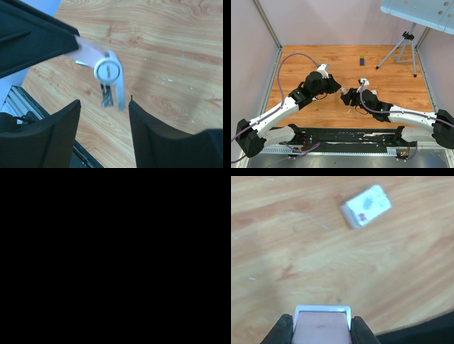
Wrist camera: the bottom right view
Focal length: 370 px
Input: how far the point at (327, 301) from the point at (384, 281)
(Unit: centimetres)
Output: 8.3 cm
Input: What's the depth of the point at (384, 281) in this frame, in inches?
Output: 17.1 in
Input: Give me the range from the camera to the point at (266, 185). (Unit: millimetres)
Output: 369 mm
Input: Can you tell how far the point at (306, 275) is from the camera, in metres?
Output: 0.376 m
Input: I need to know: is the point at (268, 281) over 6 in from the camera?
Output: Yes
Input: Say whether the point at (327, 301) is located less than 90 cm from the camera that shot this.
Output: Yes
